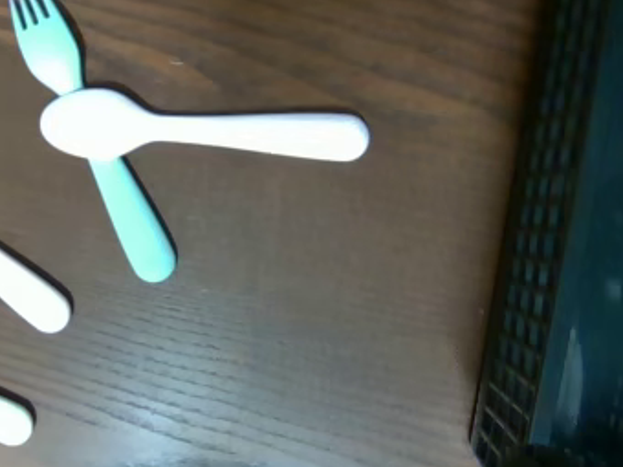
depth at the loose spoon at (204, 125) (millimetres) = 291
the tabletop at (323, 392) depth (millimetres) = 304
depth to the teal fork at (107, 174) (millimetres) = 285
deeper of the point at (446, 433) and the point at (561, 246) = point at (446, 433)
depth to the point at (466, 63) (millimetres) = 304
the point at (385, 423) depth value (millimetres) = 308
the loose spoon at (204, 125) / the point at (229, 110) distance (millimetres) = 15
